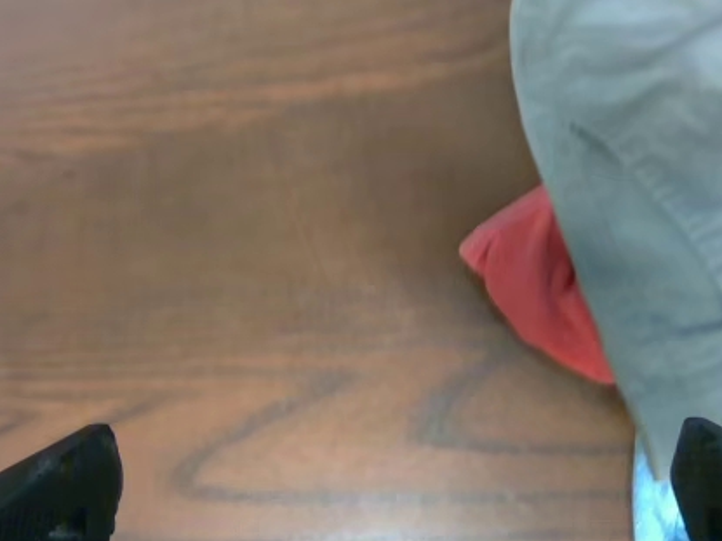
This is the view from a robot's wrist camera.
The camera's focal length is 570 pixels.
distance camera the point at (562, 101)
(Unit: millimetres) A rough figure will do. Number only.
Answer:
303
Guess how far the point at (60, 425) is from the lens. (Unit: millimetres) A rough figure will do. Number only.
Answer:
343
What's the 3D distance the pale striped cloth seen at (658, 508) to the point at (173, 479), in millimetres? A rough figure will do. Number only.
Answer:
248
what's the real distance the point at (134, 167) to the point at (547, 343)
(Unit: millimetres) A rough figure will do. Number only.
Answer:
290
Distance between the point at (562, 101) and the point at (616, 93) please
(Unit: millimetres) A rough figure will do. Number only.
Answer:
28
